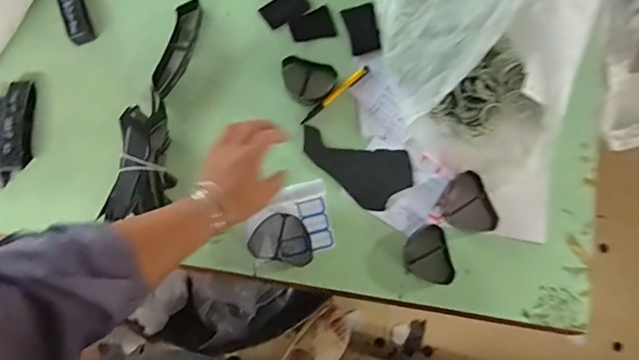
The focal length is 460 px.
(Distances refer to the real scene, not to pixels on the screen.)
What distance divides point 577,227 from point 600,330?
98.2 cm

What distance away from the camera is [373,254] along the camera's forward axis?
2.228ft

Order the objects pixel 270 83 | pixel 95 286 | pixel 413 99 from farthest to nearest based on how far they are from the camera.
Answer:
pixel 270 83 → pixel 413 99 → pixel 95 286

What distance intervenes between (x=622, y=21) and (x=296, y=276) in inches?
26.87

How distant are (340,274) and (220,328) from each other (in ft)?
1.090

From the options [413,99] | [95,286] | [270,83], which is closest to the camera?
[95,286]

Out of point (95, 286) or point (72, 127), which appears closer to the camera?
point (95, 286)

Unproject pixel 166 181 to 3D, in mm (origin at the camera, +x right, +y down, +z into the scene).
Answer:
(-221, 1, 652)

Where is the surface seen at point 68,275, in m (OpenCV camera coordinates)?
(-0.195, 0.073, 0.352)

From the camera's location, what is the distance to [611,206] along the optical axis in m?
1.562

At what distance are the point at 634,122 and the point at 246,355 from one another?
1.020 metres

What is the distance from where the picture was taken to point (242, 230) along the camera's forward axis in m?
0.663

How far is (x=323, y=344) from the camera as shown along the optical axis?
1224 millimetres

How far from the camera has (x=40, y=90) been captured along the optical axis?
677 millimetres

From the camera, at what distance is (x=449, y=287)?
0.661 metres

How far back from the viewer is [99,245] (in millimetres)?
377

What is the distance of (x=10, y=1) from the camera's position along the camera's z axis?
62.3 cm

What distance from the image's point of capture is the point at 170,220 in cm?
45.6

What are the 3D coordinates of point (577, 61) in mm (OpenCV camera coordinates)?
(392, -181, 707)

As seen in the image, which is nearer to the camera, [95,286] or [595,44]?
[95,286]

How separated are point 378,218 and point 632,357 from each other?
1187mm

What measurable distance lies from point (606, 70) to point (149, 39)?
728 mm

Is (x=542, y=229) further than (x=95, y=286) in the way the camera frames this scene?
Yes
